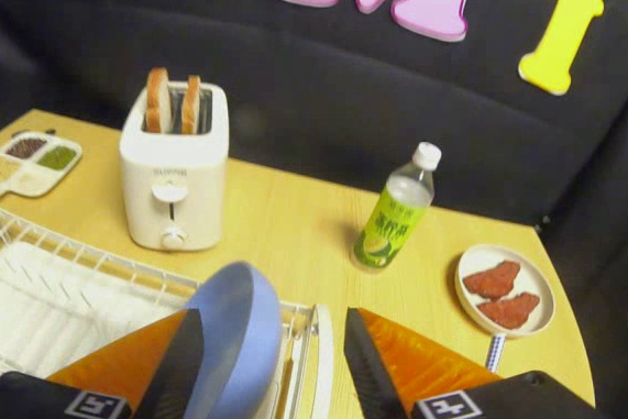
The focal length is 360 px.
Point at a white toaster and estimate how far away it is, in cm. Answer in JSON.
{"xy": [174, 163], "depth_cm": 35.5}
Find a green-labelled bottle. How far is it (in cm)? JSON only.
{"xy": [409, 190], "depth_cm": 39.0}
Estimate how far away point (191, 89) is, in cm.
45.3
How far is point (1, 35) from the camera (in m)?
0.56
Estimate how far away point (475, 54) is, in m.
0.56
